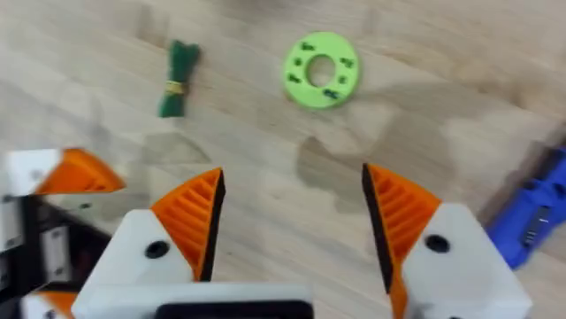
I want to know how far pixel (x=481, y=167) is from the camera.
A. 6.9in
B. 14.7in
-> B.
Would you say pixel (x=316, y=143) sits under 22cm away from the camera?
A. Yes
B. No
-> B.
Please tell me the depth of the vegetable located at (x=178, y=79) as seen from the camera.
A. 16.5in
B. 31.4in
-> A.
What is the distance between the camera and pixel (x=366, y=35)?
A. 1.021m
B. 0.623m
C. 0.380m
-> C.
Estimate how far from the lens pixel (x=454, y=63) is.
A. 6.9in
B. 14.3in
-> B.
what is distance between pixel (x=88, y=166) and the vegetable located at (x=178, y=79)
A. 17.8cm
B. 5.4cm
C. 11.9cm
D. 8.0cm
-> A.
